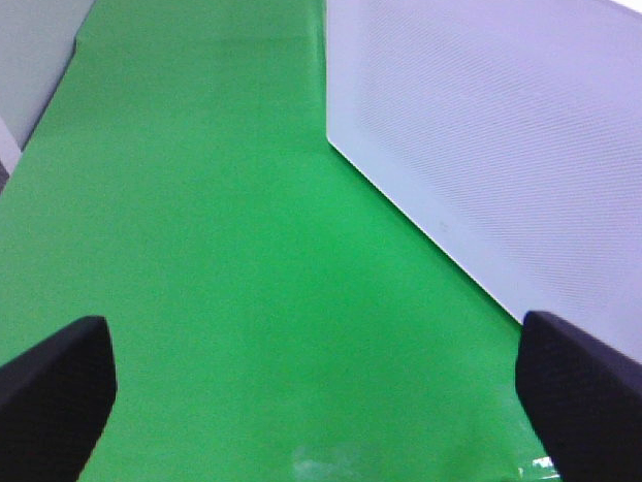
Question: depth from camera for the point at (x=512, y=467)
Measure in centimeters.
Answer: The point at (x=512, y=467) sits 34.1 cm from the camera.

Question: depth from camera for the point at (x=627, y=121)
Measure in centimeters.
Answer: The point at (x=627, y=121) sits 24.8 cm from the camera.

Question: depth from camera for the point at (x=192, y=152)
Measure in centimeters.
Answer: The point at (x=192, y=152) sits 56.7 cm from the camera.

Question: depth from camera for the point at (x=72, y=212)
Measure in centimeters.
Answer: The point at (x=72, y=212) sits 51.3 cm from the camera.

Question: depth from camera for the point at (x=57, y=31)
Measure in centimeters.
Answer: The point at (x=57, y=31) sits 70.4 cm from the camera.

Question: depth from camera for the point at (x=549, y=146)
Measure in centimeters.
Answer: The point at (x=549, y=146) sits 29.6 cm from the camera.

